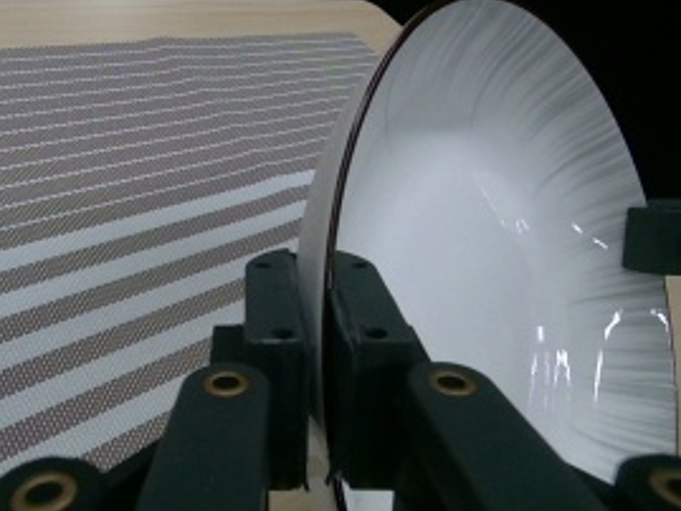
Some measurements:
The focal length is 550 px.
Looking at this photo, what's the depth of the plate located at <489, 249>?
0.196 metres.
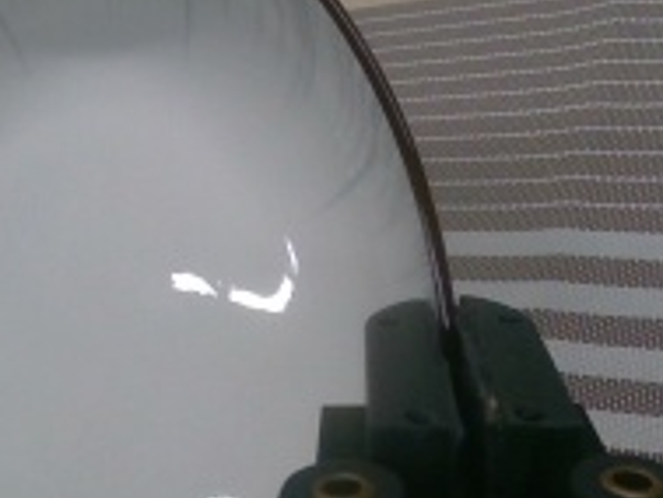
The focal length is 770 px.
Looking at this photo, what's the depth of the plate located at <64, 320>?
0.179 metres.
